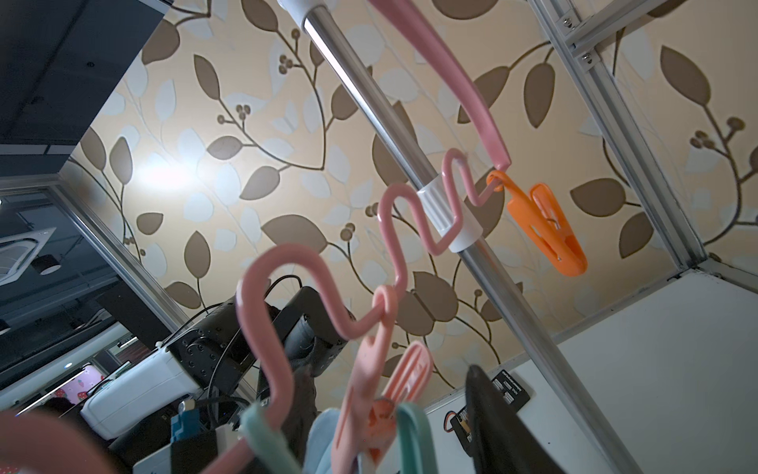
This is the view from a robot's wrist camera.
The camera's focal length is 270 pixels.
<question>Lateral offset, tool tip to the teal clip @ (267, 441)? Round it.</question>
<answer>3 cm to the left</answer>
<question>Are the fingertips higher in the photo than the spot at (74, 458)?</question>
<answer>yes</answer>
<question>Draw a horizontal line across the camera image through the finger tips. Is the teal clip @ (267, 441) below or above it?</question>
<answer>below</answer>
